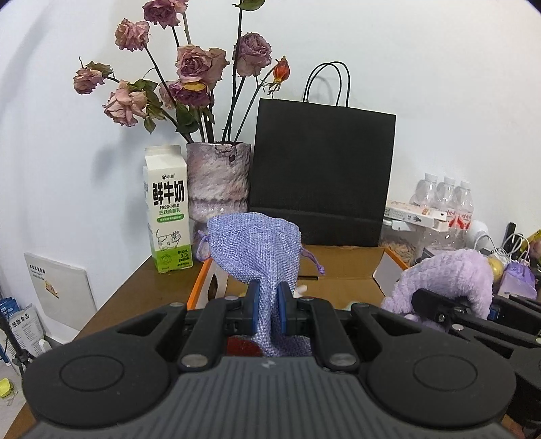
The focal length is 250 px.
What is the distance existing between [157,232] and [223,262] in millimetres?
300

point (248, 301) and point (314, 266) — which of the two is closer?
point (248, 301)

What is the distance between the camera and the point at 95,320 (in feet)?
0.957

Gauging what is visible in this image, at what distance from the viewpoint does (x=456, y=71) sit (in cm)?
42.6

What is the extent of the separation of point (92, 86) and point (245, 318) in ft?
1.671

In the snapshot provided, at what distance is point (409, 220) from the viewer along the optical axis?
439mm

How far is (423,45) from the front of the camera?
1.369 ft

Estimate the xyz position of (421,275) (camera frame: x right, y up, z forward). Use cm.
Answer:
(11.2, -3.7, 16.0)

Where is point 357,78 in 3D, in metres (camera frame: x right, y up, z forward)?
(0.196, 0.326, 0.469)

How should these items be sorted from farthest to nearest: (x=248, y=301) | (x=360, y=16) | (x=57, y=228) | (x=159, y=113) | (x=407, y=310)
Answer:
1. (x=57, y=228)
2. (x=360, y=16)
3. (x=159, y=113)
4. (x=407, y=310)
5. (x=248, y=301)

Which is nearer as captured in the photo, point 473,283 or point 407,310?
point 473,283

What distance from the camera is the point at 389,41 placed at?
427mm

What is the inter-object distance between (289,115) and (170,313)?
40.6cm

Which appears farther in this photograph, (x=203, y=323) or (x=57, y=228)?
(x=57, y=228)

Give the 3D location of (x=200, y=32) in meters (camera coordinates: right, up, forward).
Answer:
(-0.161, 0.451, 0.446)

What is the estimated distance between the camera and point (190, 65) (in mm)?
288

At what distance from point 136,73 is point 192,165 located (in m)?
0.337

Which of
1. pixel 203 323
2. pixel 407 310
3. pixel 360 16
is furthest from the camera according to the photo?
pixel 360 16

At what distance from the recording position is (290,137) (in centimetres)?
42.4

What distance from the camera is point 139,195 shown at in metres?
0.581

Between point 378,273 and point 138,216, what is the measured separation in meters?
0.587

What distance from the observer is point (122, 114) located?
30.3 centimetres

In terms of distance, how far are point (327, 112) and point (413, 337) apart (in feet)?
1.372
